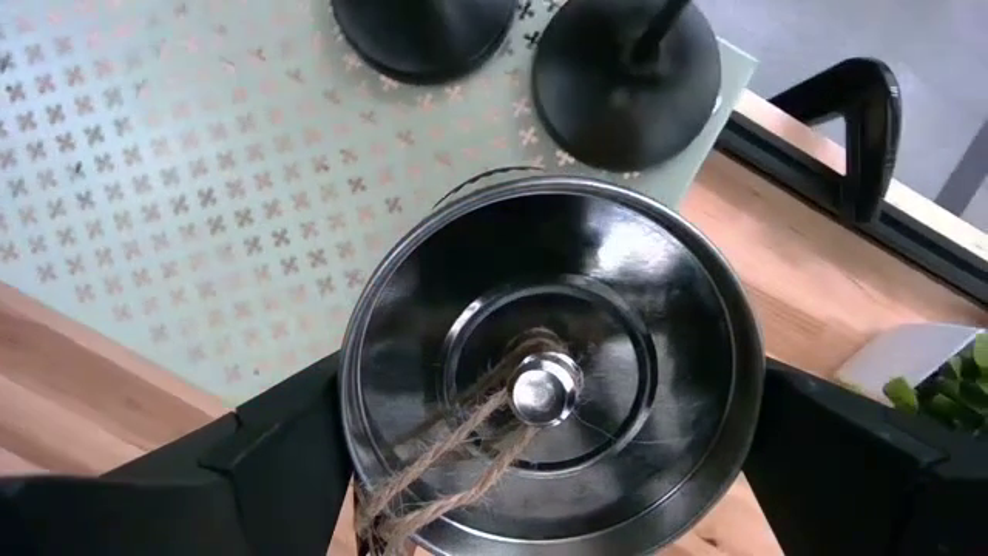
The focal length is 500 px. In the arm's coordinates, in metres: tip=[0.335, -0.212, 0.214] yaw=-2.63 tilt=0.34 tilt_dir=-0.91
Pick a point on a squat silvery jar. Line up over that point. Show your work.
Squat silvery jar: pixel (548, 385)
Where the gripper would land: (551, 363)
Error right in the image ≈ -0.002 m
Error up in the image ≈ 0.002 m
Image right, in the arm's axes = (cos(yaw), sin(yaw)) = (cos(-2.63), sin(-2.63)) = (-0.872, -0.490)
Image up, in the arm's axes = (-sin(yaw), cos(yaw)) = (0.490, -0.872)
Move = error right × image right + error up × image up = -0.002 × (-0.872, -0.490) + 0.002 × (0.490, -0.872) = (0.003, -0.001) m
Target = tip + move = (0.335, -0.212) + (0.003, -0.001) = (0.338, -0.213) m
Distance to move = √(0.003² + (-0.001)²) = 0.003 m
Lined up before moving (within 0.02 m)? 0.003 < 0.02, so yes
